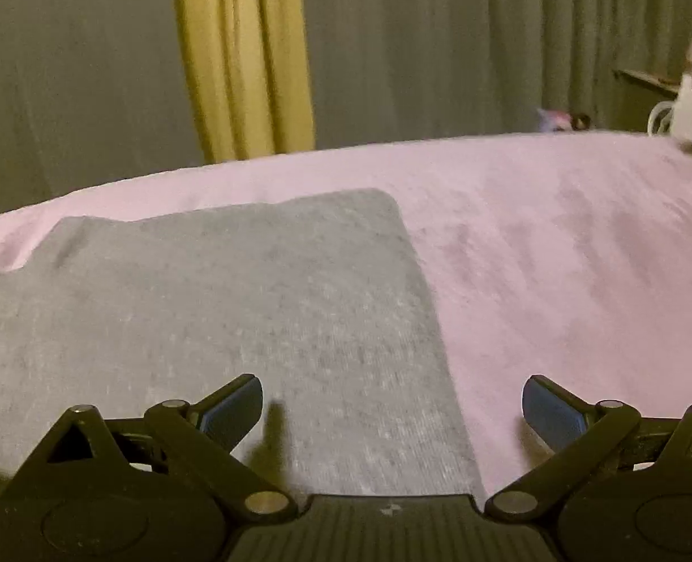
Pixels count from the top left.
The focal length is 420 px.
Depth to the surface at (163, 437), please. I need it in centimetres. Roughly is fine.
8 cm
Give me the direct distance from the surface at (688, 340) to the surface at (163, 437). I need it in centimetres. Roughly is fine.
24 cm
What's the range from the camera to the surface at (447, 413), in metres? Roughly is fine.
0.15 m
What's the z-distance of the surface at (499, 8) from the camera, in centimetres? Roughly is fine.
89 cm
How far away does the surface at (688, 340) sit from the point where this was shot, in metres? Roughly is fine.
0.17 m
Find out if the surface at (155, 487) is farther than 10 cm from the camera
no
